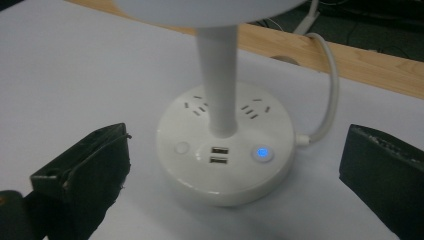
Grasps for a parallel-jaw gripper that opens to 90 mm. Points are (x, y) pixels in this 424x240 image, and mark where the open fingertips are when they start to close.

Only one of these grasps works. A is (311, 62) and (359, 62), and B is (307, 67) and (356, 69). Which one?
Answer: B

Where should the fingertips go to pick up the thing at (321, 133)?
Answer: [[319, 84], [348, 89]]

